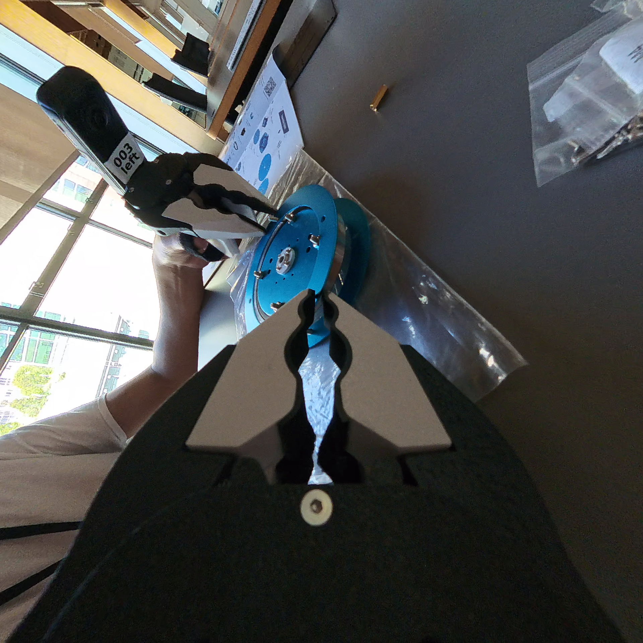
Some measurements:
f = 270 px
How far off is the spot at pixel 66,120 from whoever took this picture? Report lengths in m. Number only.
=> 0.200
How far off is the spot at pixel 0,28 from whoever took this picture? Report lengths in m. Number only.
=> 2.945
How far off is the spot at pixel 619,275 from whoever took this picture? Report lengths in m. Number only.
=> 0.083
